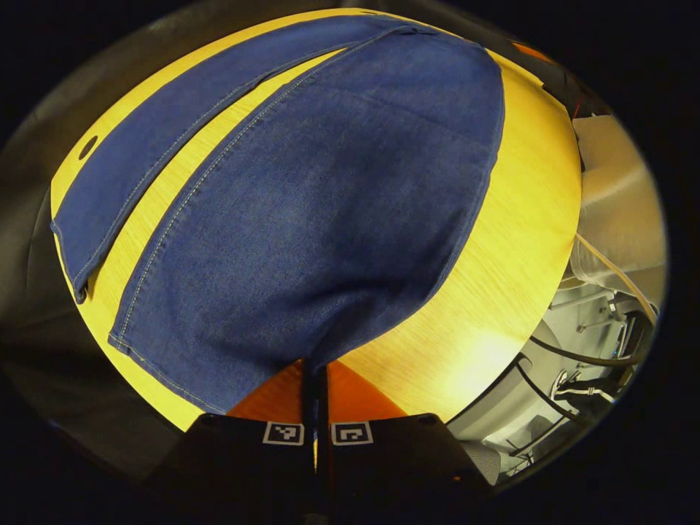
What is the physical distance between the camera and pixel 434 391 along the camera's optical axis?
123 mm

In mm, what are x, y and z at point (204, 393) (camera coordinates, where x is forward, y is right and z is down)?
(114, -97, 104)

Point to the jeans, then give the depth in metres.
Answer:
(304,211), 0.126 metres

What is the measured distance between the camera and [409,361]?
12.4cm

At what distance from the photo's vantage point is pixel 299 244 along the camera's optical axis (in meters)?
0.124

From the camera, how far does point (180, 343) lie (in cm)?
11.7

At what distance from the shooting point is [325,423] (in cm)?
6.4

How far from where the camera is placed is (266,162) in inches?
5.04

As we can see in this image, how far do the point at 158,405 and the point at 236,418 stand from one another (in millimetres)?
163

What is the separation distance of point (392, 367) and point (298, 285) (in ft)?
0.254

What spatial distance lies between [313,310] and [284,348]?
0.030m

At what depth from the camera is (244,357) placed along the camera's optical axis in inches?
4.62

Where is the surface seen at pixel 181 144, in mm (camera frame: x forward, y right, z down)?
(131, -134, -113)

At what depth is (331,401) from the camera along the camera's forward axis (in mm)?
79

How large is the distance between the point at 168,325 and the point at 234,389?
67 mm
